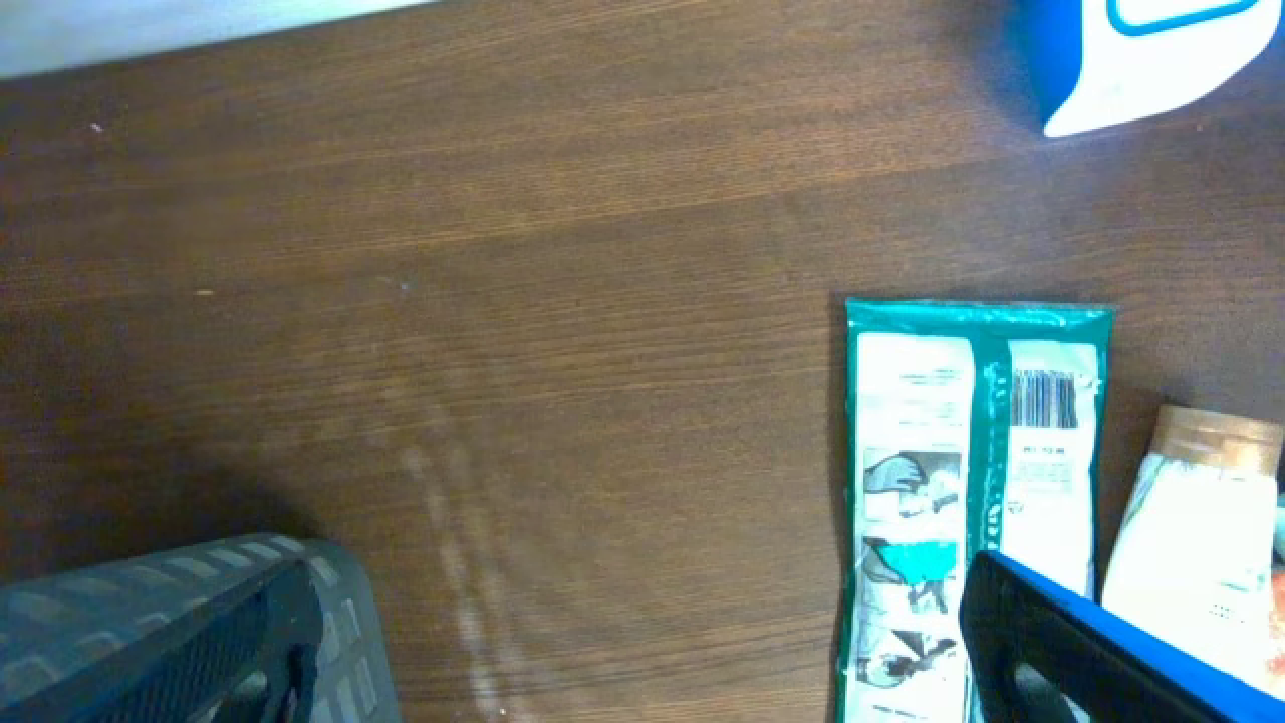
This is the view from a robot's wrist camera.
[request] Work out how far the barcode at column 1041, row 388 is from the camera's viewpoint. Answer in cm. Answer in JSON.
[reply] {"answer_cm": 34.5}
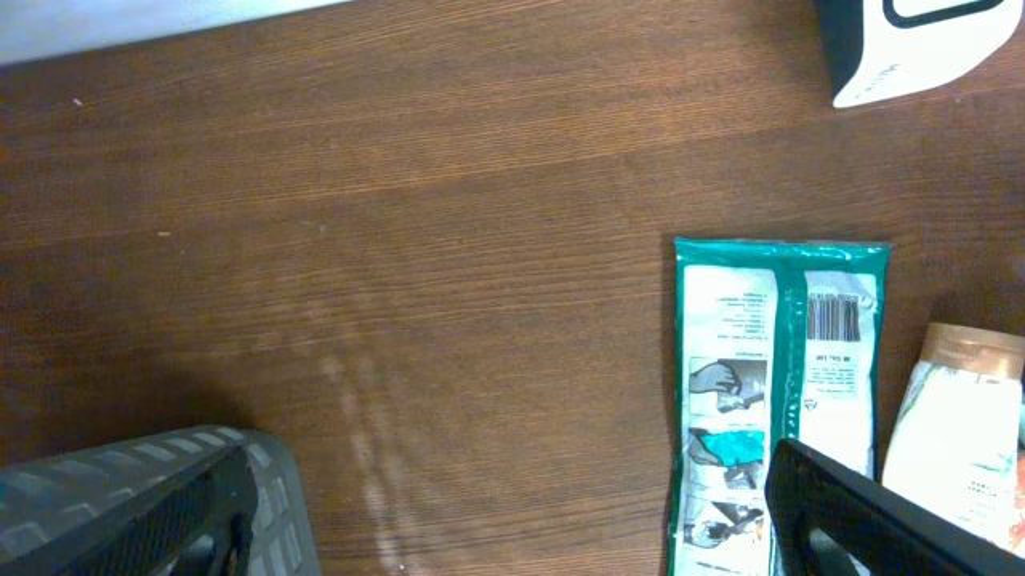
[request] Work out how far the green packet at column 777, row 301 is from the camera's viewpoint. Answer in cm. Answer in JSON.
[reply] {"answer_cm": 34.5}
